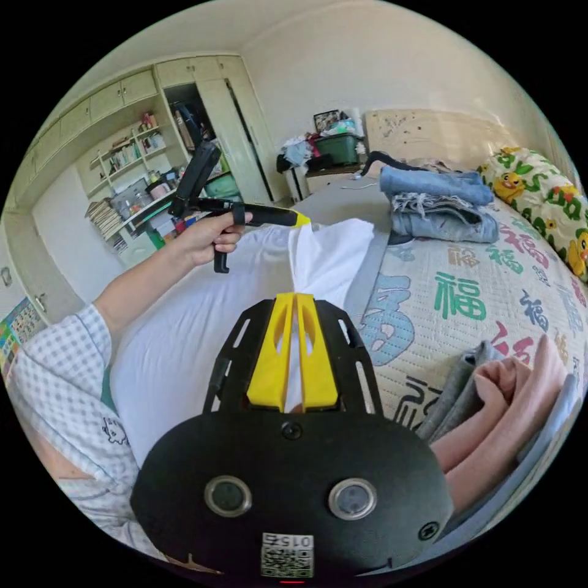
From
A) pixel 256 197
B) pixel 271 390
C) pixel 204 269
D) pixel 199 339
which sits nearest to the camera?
pixel 271 390

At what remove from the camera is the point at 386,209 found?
53.9cm

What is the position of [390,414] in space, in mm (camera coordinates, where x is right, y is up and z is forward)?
(112, -135, 157)

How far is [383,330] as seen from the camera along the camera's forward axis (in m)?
0.239

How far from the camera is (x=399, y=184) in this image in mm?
300

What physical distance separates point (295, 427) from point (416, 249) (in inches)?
17.66

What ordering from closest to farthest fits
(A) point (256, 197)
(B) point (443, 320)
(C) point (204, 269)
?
(B) point (443, 320) → (C) point (204, 269) → (A) point (256, 197)

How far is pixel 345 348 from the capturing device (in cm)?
7.8

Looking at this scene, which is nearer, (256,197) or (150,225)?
(150,225)

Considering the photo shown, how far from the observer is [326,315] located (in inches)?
3.84

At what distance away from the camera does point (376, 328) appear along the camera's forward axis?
0.800 ft

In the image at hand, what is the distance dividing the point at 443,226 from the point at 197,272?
76.3 centimetres

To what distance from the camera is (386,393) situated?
0.176 metres

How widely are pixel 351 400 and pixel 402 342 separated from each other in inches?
8.14

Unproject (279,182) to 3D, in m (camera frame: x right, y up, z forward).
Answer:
(-0.278, 2.071, 2.682)

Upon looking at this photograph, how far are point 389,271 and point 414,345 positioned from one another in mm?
171

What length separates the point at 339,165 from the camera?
1647mm

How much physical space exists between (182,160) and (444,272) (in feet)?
9.681

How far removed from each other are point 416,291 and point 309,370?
0.293m

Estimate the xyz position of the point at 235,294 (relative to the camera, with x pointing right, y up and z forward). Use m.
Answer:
(-0.139, 0.011, 0.389)

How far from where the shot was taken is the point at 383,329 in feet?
0.787

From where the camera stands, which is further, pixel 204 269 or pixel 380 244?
pixel 204 269

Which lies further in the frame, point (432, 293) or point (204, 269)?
point (204, 269)
